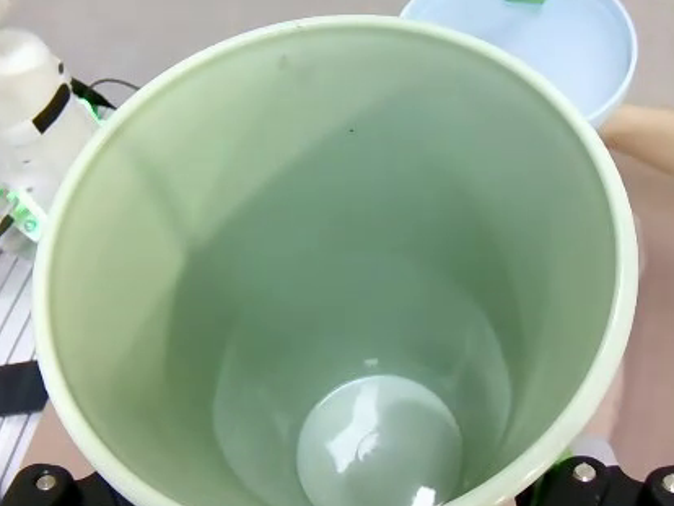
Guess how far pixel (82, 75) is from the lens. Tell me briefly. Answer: About 1.76 m from the camera.
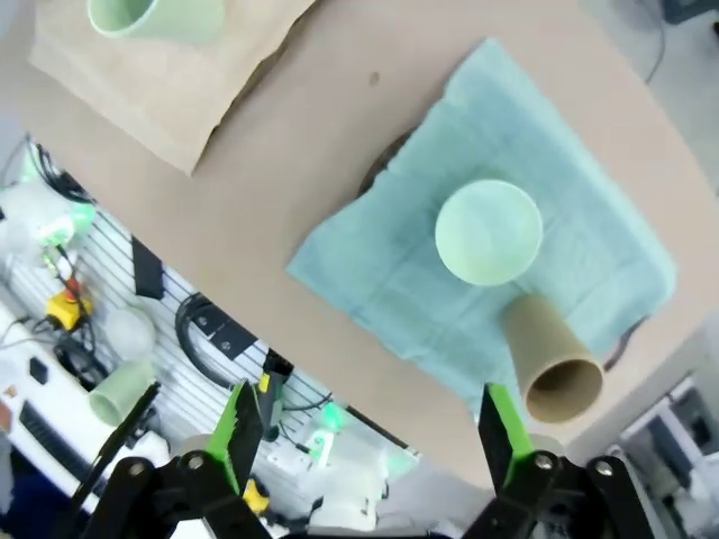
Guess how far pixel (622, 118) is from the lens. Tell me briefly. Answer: About 0.39 m from the camera.
